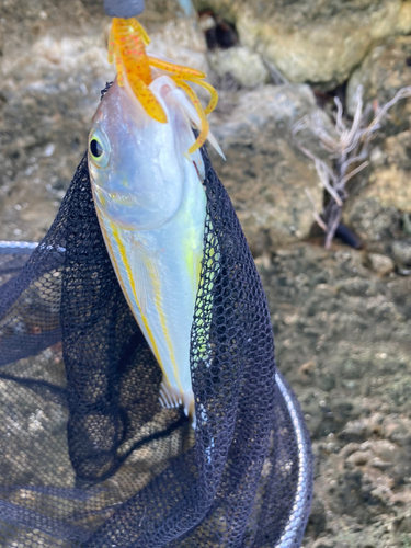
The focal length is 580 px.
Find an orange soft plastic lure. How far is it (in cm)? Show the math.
Pixel: (141, 76)
Edge pixels: (111, 31), (208, 127)
Size in the image = sqrt((208 - 111)^2 + (127 - 31)^2) = 136 px
Actual size: about 5.3 cm
Depth = focal length * actual size / size in the image = 580 * 5.3 / 136 = 22.6 cm
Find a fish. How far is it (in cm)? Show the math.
Pixel: (153, 214)
Edge pixels: (124, 72), (193, 424)
Size in the image = sqrt((193 - 124)^2 + (424 - 72)^2) = 359 px
Actual size: about 15.6 cm
Depth = focal length * actual size / size in the image = 580 * 15.6 / 359 = 25.2 cm
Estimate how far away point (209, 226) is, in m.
0.255
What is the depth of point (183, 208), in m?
0.251
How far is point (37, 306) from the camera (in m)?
0.332
